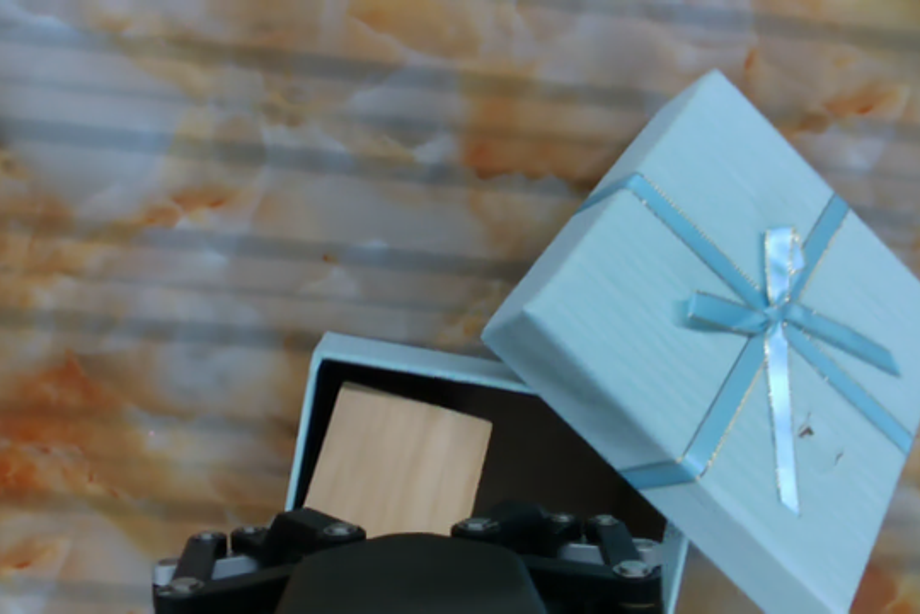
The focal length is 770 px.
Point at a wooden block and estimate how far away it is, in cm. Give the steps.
Position in the image: (397, 474)
Edges: (322, 450), (475, 490)
Size in the image = √((475 − 322)² + (490 − 450)²) = 158 px
Actual size ≈ 5.8 cm
Depth = focal length × actual size ÷ size in the image = 770 × 5.8 ÷ 158 = 28.3 cm
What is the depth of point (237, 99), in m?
0.328
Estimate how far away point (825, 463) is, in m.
0.275
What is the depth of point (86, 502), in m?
0.337
